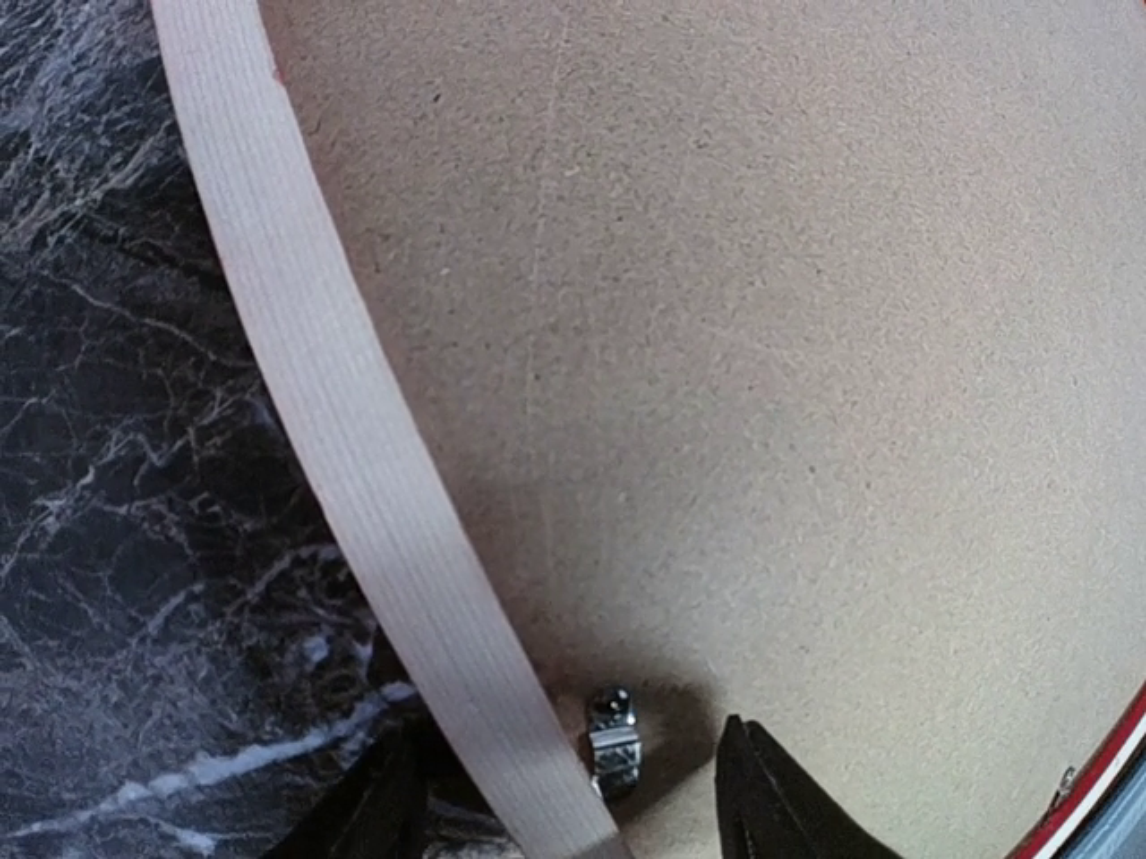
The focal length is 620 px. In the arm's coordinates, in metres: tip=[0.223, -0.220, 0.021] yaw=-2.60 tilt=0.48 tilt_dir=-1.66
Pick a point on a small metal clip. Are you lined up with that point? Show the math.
Small metal clip: pixel (615, 738)
Going straight down, the gripper lands at: (572, 756)
Offset right in the picture ≈ 0.008 m
Offset up in the picture ≈ 0.003 m
Picture right, in the arm's axes = (cos(yaw), sin(yaw)) = (cos(-2.60), sin(-2.60)) = (-0.857, -0.516)
Picture up, in the arm's axes = (-sin(yaw), cos(yaw)) = (0.516, -0.857)
Move = offset right × picture right + offset up × picture up = 0.008 × (-0.857, -0.516) + 0.003 × (0.516, -0.857) = (-0.005, -0.007) m
Target = tip + move = (0.223, -0.220) + (-0.005, -0.007) = (0.218, -0.227) m
Distance to move = √((-0.005)² + (-0.007)²) = 0.009 m
Lined up (within 0.02 m)? 0.009 < 0.02, so yes
